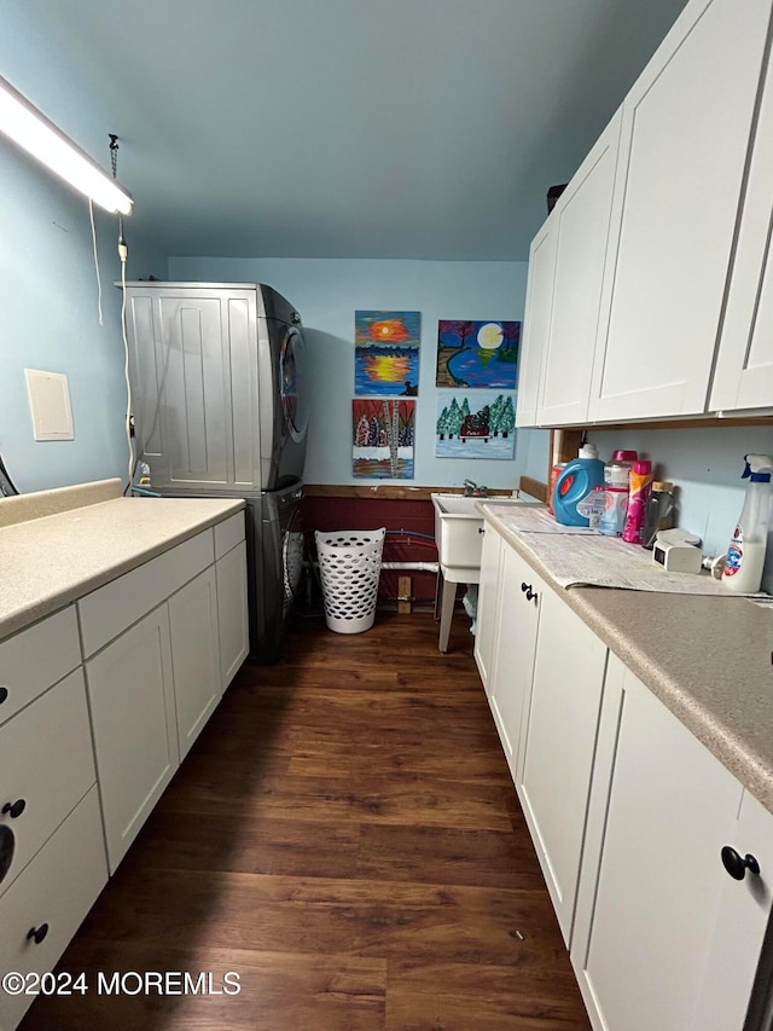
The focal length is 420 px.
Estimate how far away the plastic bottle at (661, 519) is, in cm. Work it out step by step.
Opposite edges: (662, 481), (650, 549)
Real size ≈ 21.3 cm
Apparent size = √((662 - 650)² + (549 - 481)²) = 69 px
Distance = focal length · real size / apparent size = 420 · 21.3 / 69 = 129.7 cm
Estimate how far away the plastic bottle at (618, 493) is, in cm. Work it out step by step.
Opposite edges: (623, 450), (607, 535)
Real size ≈ 29.7 cm
Apparent size = √((623 - 607)² + (535 - 450)²) = 86 px
Distance = focal length · real size / apparent size = 420 · 29.7 / 86 = 145.0 cm
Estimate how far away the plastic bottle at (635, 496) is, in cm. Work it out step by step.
Opposite edges: (642, 458), (633, 544)
Real size ≈ 27.1 cm
Apparent size = √((642 - 633)² + (544 - 458)²) = 86 px
Distance = focal length · real size / apparent size = 420 · 27.1 / 86 = 132.3 cm
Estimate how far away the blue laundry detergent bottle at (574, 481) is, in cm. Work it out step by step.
Opposite edges: (591, 444), (564, 526)
Real size ≈ 32.3 cm
Apparent size = √((591 - 564)² + (526 - 444)²) = 86 px
Distance = focal length · real size / apparent size = 420 · 32.3 / 86 = 157.7 cm
